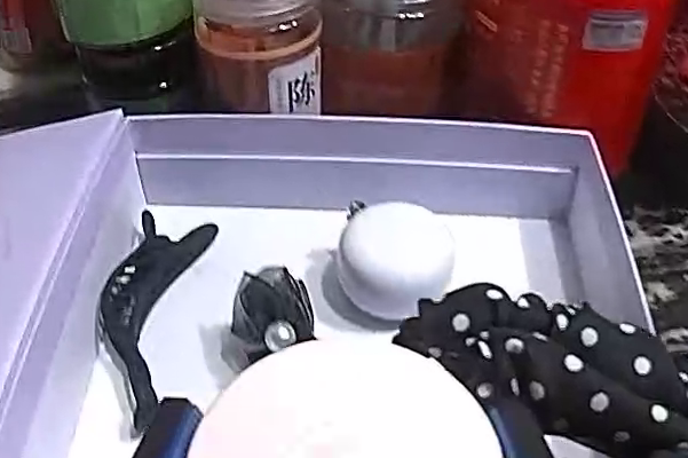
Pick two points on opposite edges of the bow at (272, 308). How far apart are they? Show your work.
True size: about 3.1 cm
Edges: (233, 319), (309, 298)
Size in the image = sqrt((309 - 233)^2 + (319 - 298)^2) = 79 px
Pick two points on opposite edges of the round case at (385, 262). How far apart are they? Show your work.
True size: about 5.0 cm
Edges: (335, 262), (456, 262)
Size in the image = 456 - 335 = 121 px
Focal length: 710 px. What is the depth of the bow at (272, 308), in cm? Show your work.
Distance from the camera = focal length * true size / size in the image = 710 * 3.1 / 79 = 27.9 cm
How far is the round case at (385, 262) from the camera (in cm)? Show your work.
Distance from the camera = focal length * true size / size in the image = 710 * 5.0 / 121 = 29.3 cm
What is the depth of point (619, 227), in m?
0.27
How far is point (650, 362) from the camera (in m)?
0.11
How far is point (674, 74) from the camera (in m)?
0.34
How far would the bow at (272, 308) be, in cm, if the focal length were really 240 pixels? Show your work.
Distance from the camera = focal length * true size / size in the image = 240 * 3.1 / 79 = 9.4 cm
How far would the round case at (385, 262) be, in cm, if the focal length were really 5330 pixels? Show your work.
Distance from the camera = focal length * true size / size in the image = 5330 * 5.0 / 121 = 220.2 cm
